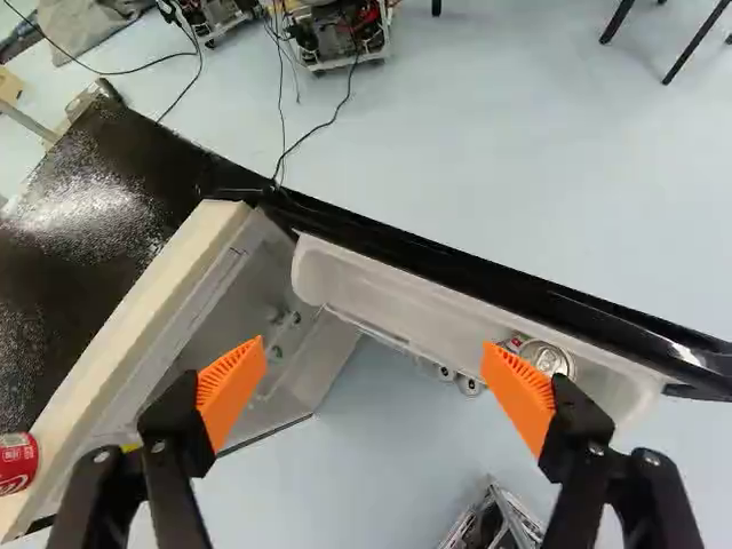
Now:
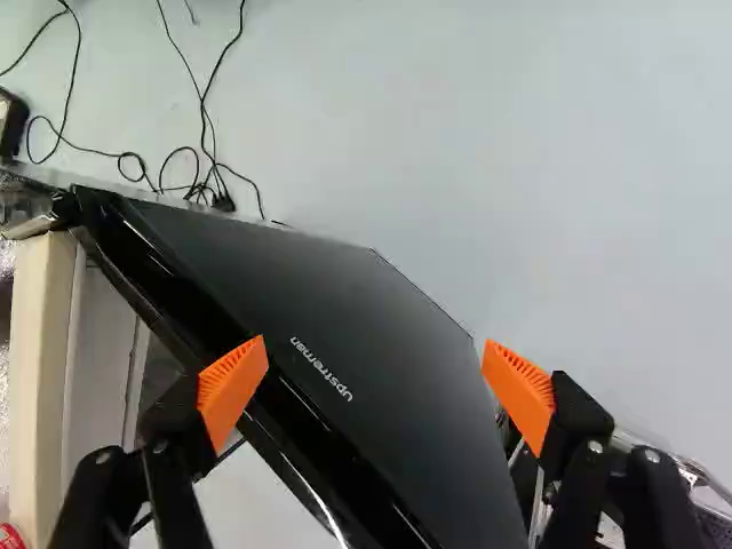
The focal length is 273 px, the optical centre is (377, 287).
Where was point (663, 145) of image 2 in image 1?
[643, 299]
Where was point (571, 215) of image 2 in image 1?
hidden
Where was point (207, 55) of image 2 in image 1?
[298, 128]
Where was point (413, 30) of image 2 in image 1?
[463, 163]
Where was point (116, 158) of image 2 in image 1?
hidden
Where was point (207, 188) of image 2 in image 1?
hidden
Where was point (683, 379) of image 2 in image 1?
hidden
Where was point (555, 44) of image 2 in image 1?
[567, 203]
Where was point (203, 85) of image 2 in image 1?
[287, 146]
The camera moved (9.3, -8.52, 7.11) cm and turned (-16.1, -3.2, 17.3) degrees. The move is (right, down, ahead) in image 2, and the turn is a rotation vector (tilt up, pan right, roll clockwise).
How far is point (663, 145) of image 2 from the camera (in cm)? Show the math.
In image 1: (643, 299)
Lens distortion: too large to triangulate
Estimated depth ≈ 72.8 cm
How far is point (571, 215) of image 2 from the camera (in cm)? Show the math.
In image 1: hidden, so can't triangulate
Estimated depth ≈ 80.4 cm
